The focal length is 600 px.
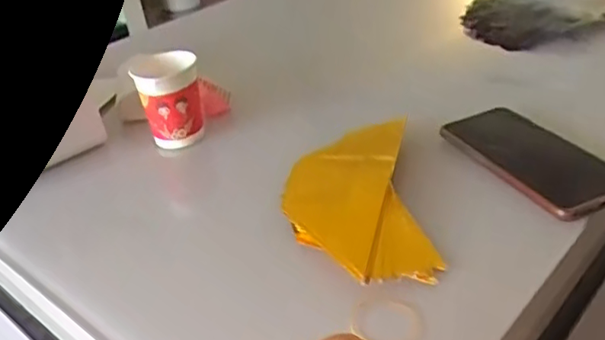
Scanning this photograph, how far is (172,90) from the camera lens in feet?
1.887

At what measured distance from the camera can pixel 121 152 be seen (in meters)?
0.644

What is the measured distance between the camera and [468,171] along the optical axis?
20.55 inches

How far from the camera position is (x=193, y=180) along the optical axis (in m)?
0.659

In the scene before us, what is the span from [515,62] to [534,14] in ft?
0.262

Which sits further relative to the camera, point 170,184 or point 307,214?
point 170,184

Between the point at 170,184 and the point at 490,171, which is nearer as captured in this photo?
the point at 490,171

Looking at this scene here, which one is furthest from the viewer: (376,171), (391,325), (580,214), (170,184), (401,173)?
(170,184)

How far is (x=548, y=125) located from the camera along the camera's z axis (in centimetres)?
93.3

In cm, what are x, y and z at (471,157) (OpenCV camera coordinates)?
(14.8, -1.1, 52.4)

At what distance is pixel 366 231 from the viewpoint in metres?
0.426

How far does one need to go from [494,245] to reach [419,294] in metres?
0.132

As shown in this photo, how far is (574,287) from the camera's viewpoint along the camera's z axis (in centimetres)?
48.1

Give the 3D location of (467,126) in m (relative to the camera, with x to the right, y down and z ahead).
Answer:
(0.153, -0.040, 0.555)

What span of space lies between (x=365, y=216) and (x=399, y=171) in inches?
5.58

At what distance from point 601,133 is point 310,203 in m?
0.633

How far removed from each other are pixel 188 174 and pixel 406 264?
0.315 m

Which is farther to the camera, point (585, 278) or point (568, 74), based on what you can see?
point (568, 74)

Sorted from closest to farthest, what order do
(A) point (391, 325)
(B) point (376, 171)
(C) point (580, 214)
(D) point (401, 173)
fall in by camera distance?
(A) point (391, 325) → (C) point (580, 214) → (B) point (376, 171) → (D) point (401, 173)

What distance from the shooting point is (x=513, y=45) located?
83.1cm

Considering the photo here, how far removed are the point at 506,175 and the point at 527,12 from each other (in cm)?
46.0

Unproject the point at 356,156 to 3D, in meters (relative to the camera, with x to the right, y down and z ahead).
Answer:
(0.046, -0.011, 0.506)

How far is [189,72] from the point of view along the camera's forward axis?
0.594m
